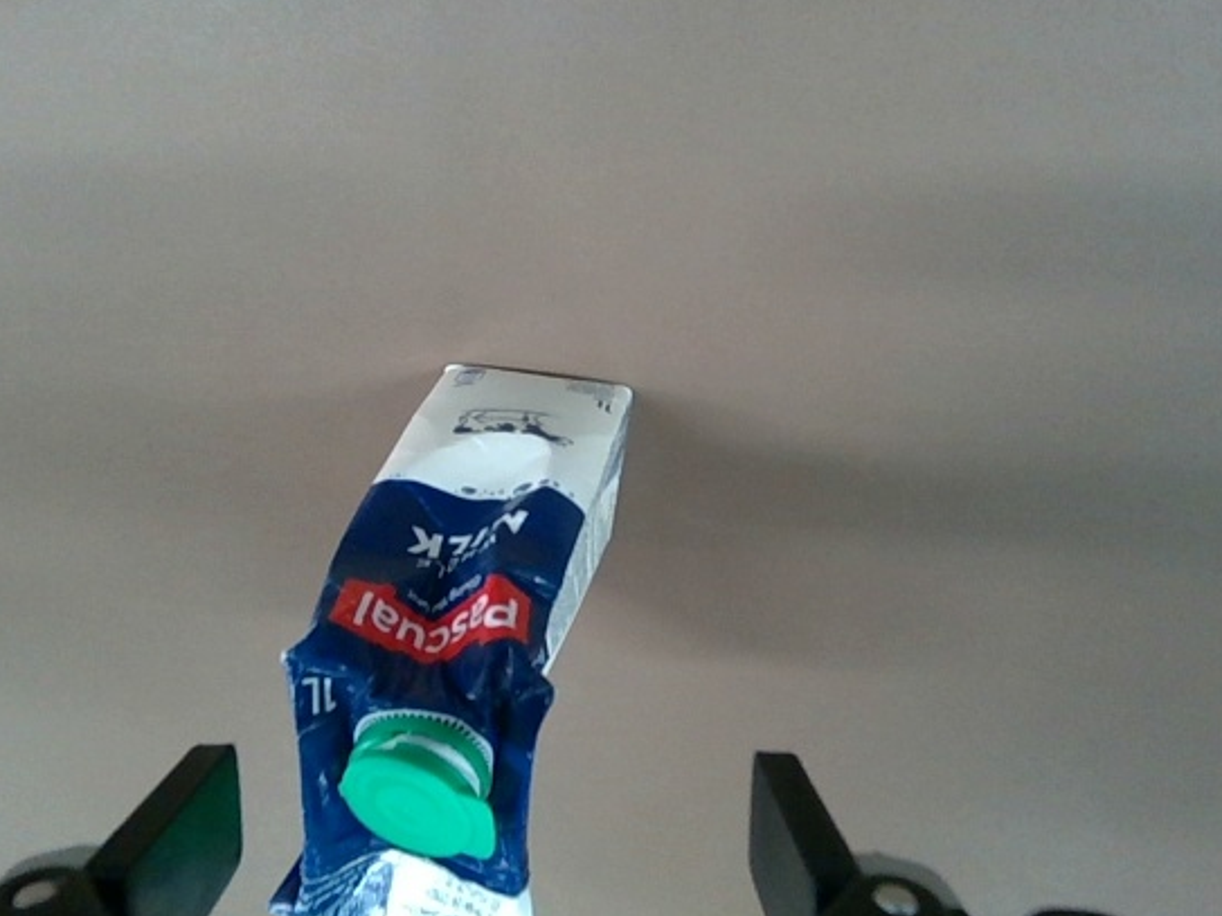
Planning a pinch grasp: is the green cap @ (x=417, y=773) narrower than the 0.5 inches finger gap?
No.
